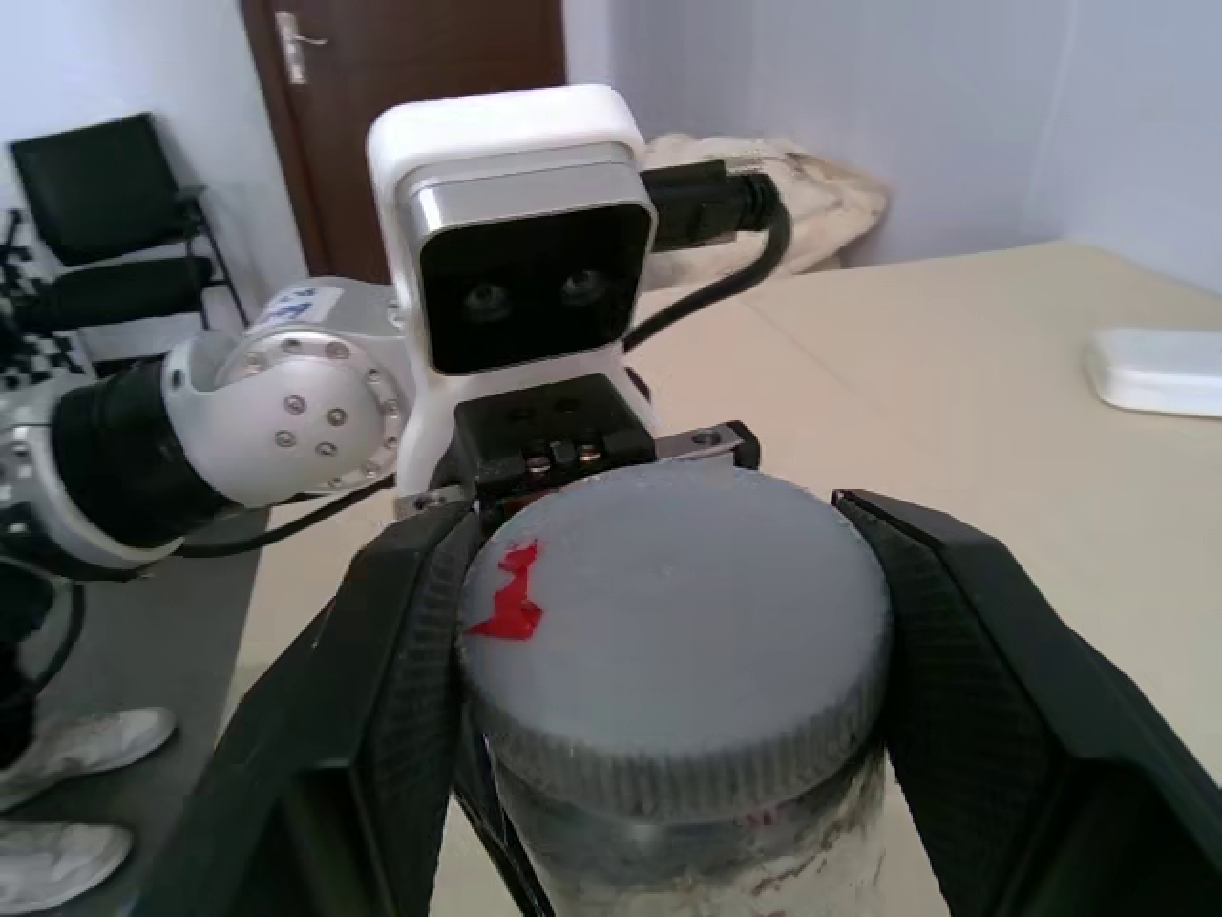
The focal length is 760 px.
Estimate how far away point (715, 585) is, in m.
0.082
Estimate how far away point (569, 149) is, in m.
0.128
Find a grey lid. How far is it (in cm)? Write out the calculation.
Position in the image: (697, 677)
Edges: (461, 641), (888, 641)
Size in pixels = 888 − 461 = 427 px
True size ≈ 4.5 cm
Depth = focal length × true size ÷ size in pixels = 760 × 4.5 ÷ 427 = 8.0 cm
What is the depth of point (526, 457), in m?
0.142
